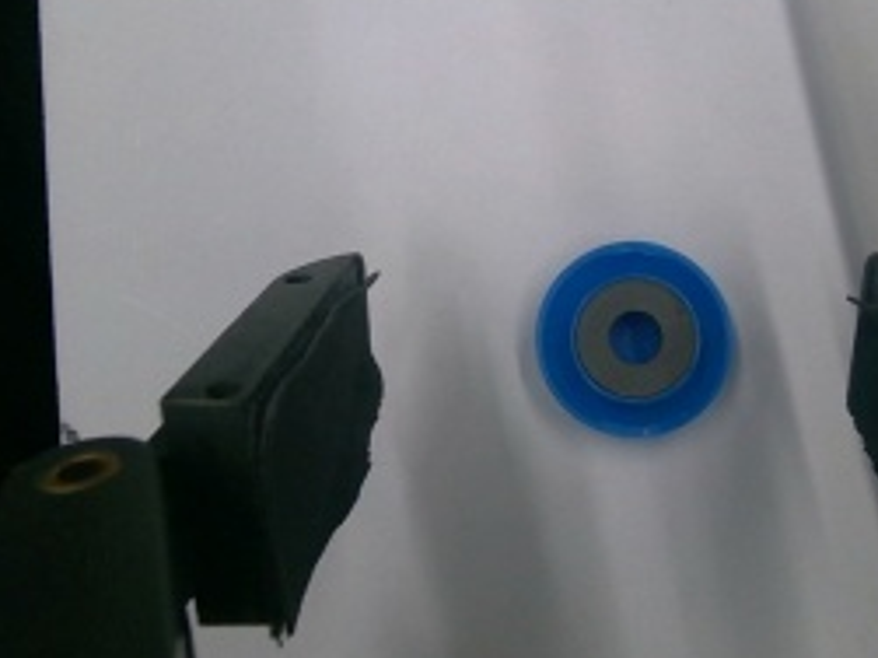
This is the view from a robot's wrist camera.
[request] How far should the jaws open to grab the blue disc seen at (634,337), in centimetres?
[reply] 2.9 centimetres
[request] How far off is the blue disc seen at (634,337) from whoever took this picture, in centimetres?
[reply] 11.4 centimetres
